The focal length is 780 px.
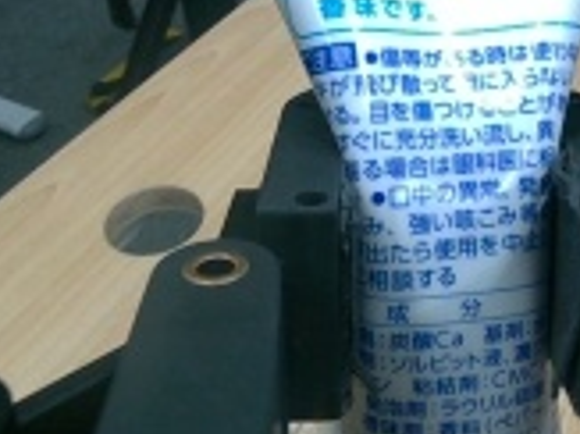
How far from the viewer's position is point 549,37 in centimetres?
8.5

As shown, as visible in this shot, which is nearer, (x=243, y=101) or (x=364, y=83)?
(x=364, y=83)

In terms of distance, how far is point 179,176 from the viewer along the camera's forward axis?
0.427m

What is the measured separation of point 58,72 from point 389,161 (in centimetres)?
171.1

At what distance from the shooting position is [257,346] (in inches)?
2.61

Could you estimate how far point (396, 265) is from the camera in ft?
0.297

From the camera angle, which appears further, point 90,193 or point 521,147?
point 90,193

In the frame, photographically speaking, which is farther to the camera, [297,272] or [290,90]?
[290,90]

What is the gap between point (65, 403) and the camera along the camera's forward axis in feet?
0.244

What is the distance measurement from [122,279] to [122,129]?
0.117 metres

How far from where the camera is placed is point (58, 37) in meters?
1.802

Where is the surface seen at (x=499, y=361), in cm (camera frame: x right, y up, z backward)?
(2.6, -1.7, -9.2)

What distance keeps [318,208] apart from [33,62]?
1.780 metres

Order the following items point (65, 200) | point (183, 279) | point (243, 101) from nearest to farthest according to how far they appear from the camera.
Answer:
1. point (183, 279)
2. point (65, 200)
3. point (243, 101)

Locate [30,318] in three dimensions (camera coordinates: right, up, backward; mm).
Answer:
(-115, -45, -367)

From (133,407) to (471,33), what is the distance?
2.08 inches

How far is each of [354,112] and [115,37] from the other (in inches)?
70.19

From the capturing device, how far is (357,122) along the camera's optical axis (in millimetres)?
88

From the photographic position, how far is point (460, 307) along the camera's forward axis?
9.1cm

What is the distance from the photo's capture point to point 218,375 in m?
0.063

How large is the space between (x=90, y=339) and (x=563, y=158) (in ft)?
0.971

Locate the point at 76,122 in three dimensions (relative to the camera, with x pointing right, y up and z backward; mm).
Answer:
(-412, 187, -1565)

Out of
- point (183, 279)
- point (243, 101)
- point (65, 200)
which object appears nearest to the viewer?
point (183, 279)
